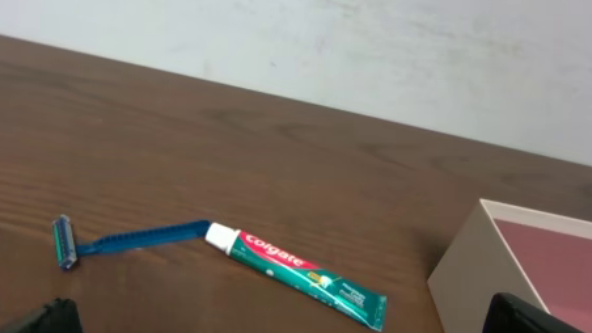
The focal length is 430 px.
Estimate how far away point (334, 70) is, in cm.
59.9
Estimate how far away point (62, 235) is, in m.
0.295
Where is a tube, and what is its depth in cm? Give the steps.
Pixel: (303, 275)
Endpoints: (210, 228), (382, 314)
Size in the image = √((382 − 210)² + (314 − 228)²) = 192 px
Actual size ≈ 14.4 cm
Distance = focal length × actual size / size in the image = 430 × 14.4 / 192 = 32.2 cm
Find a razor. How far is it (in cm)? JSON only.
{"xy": [136, 239], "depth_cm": 32.4}
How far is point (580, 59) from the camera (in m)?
0.585
